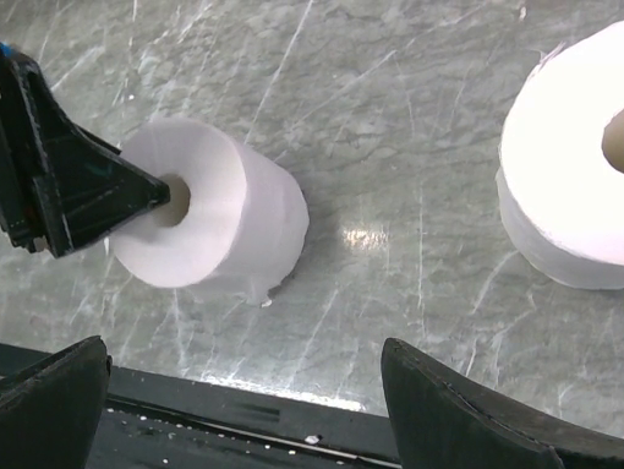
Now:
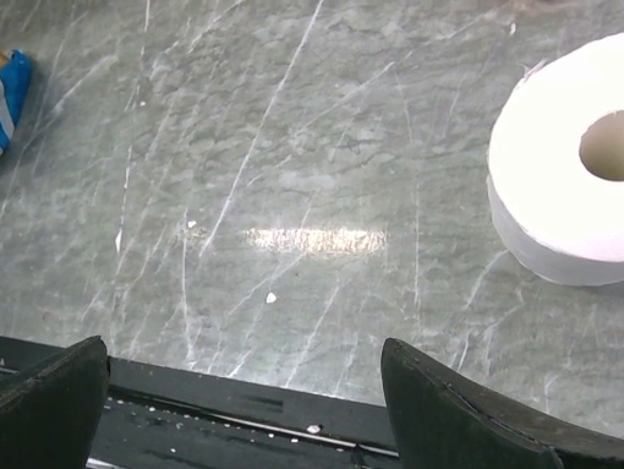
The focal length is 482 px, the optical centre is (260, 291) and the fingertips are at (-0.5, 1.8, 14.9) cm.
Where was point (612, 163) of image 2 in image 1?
out of view
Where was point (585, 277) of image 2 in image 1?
[601, 280]
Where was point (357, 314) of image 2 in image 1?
[358, 319]
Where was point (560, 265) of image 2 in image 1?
[574, 267]
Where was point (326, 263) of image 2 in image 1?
[324, 265]
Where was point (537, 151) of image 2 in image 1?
[554, 144]
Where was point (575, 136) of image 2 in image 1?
[598, 128]
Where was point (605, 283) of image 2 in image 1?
out of view
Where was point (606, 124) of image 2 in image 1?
out of view
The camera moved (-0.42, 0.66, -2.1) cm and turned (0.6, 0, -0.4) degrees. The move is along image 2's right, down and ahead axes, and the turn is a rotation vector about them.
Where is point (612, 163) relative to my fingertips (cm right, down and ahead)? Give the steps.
Match in image 1: out of view, so can't triangulate
Depth ≈ 22.6 cm
Right of the camera ≈ 16.7 cm
Down from the camera ≈ -6.1 cm
From the fingertips = (right, down, depth) − fingertips = (16.7, -6.1, 22.6) − (-0.5, 1.8, 14.9) = (17.2, -7.9, 7.7) cm
Between the fingers? no
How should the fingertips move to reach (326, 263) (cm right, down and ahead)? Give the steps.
Match in image 1: (324, 265)
Lens distortion: small
With the camera's turn undone = (324, 265) rotated by (-0.6, 0, 0.4) degrees = (324, 271)
Disparity in y = 271 − 263 = 8 px, too small to triangulate
Depth ≈ 38.5 cm
Right of the camera = (x − centre x) × depth / focal length = (326 − 260) × 38.5 / 482 = 5.3 cm
Down from the camera = (y − centre y) × depth / focal length = (263 − 291) × 38.5 / 482 = -2.2 cm
From the fingertips = (right, down, depth) − fingertips = (5.3, -2.2, 38.5) − (-0.5, 1.8, 14.9) = (5.8, -4.0, 23.6) cm
Between the fingers? no
